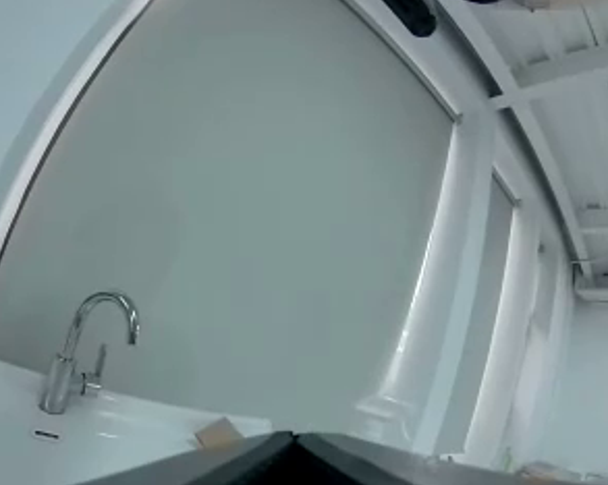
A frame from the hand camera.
The depth of the spot at x=104, y=75 is 0.75 m.
The actual distance between the spot at x=565, y=137 and the spot at x=104, y=75 is close to 2.85 m.
In this photo, of the spot at x=534, y=220 and the spot at x=472, y=264, the one closer to the camera is the spot at x=472, y=264.
